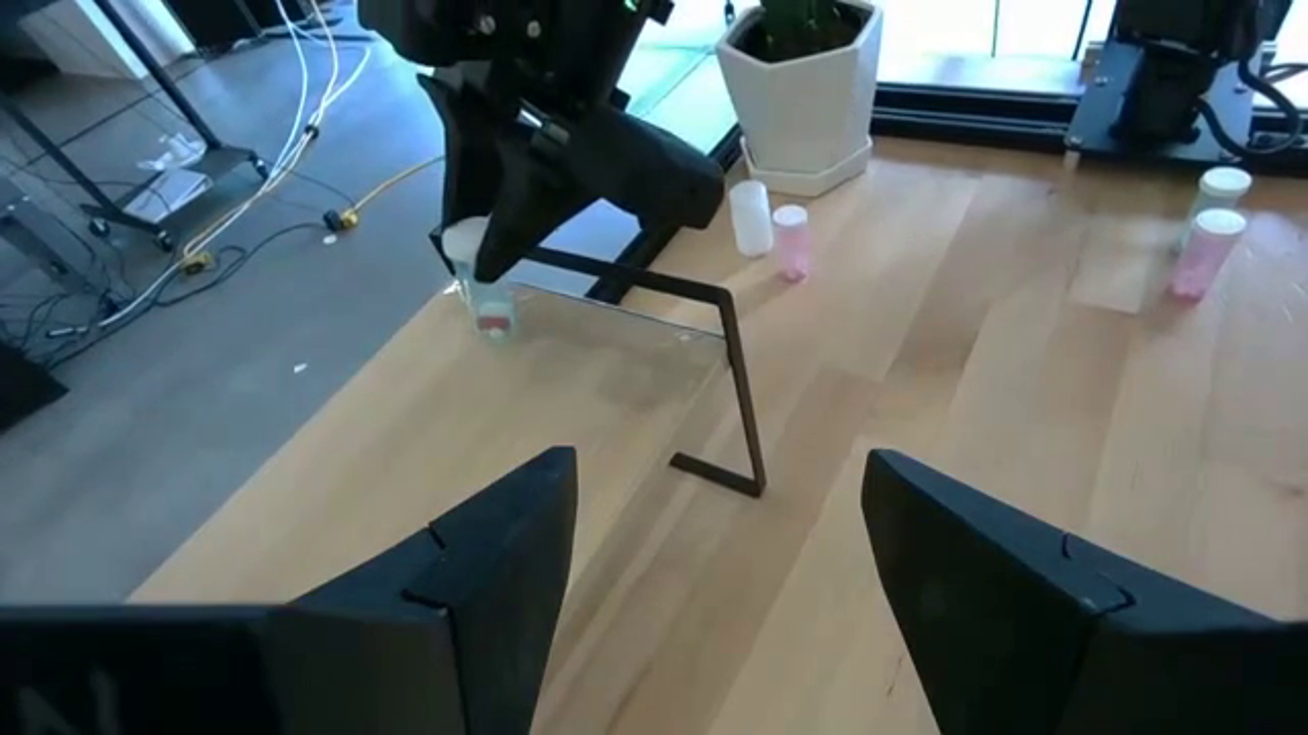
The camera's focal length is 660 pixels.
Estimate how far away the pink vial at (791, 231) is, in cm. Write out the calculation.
Real size ≈ 6.6 cm
Opposite edges: (791, 205), (791, 280)
Size in pixels = 280 − 205 = 75 px
Distance = focal length × real size / size in pixels = 660 × 6.6 / 75 = 58.1 cm
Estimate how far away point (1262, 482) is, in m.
0.377
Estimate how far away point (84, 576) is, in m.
1.657
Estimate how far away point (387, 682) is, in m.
0.050
